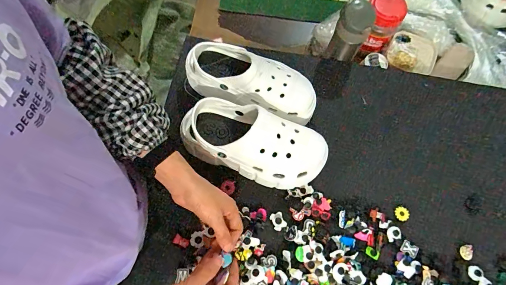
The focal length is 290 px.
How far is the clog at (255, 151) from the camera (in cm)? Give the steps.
Endpoints: (185, 114), (322, 169)
True size ≈ 25.3 cm
Size in the image = √((322 − 185)² + (169 − 114)²) = 148 px
Depth = focal length × true size ÷ size in the image = 290 × 25.3 ÷ 148 = 49.6 cm
